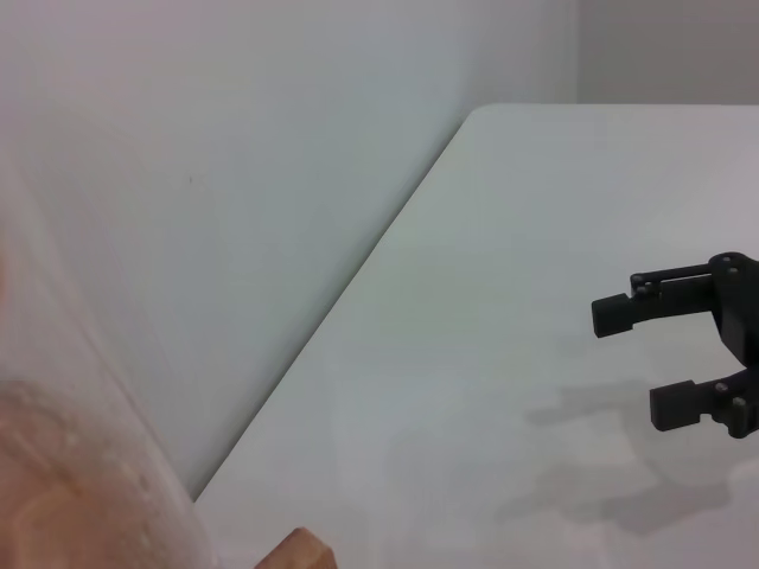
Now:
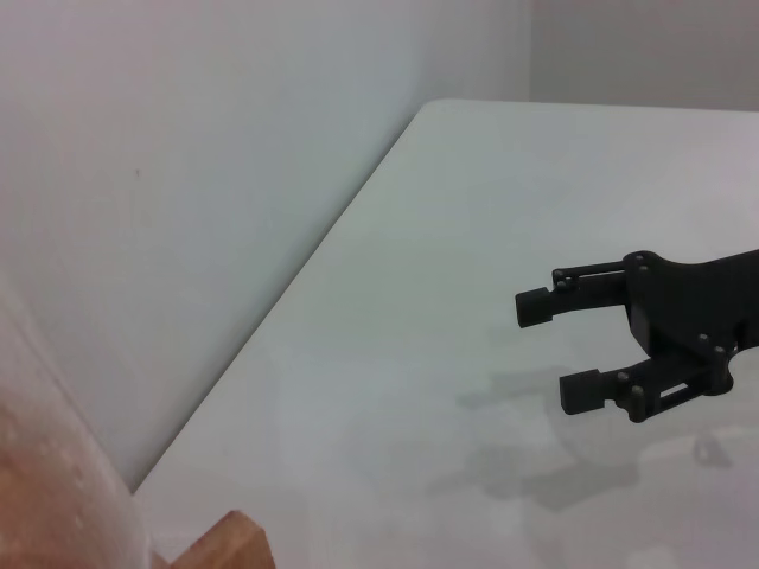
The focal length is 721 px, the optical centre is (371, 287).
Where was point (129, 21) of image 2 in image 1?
[183, 26]
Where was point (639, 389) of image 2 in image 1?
[741, 401]
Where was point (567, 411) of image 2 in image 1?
[658, 427]
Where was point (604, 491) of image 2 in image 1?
[692, 513]
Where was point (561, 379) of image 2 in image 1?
[651, 392]
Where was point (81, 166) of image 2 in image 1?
[135, 175]
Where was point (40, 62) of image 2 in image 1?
[94, 67]
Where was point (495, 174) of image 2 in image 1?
[552, 179]
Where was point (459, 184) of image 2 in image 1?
[515, 190]
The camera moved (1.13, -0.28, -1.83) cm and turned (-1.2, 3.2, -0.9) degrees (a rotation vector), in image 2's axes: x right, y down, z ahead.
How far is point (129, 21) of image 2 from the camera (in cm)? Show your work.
Same point in image 1: (183, 26)
Lens distortion: small
Without the rotation = (183, 26) rotated by (1.2, -3.2, 0.9) degrees = (142, 1)
Disparity in y = 1 - 21 = -20 px
Pixels from centre = 1 - 287 = -286 px
Depth = (focal length · move down - pixels from centre · move ahead) / disparity = (721 · (-0.28) - (-286) · (-1.83)) / (-20) = (-201.88 - 523.38) / (-20) = -725.26 / (-20) = 36.3 cm
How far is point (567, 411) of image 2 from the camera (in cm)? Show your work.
Same point in image 1: (658, 427)
Lens distortion: small
Without the rotation = (658, 427) rotated by (1.2, -3.2, 0.9) degrees = (609, 413)
Disparity in x = 609 - 567 = 42 px
Pixels from centre = 609 - 371 = 238 px
Depth = (focal length · move right - pixels from centre · move ahead) / disparity = (721 · 1.13 - 238 · (-1.83)) / 42 = (814.73 - (-435.54)) / 42 = 1250.27 / 42 = 29.8 cm
